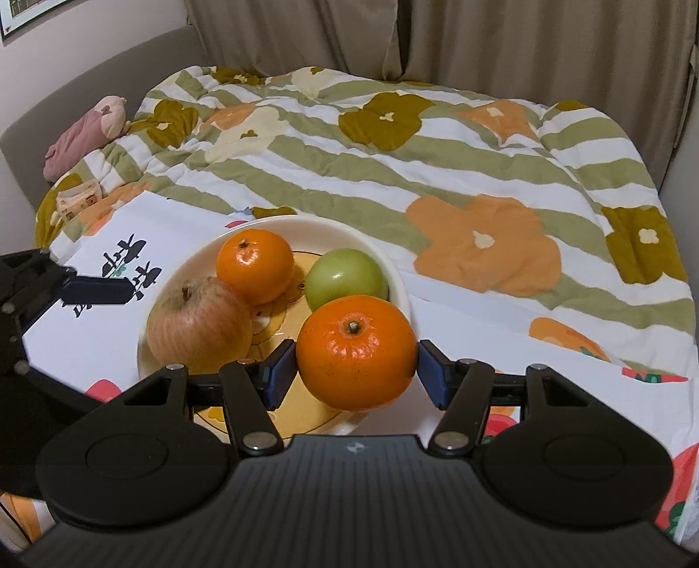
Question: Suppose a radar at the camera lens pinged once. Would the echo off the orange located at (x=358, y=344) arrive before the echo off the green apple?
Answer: yes

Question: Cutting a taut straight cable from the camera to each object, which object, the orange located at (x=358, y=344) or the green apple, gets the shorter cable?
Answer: the orange

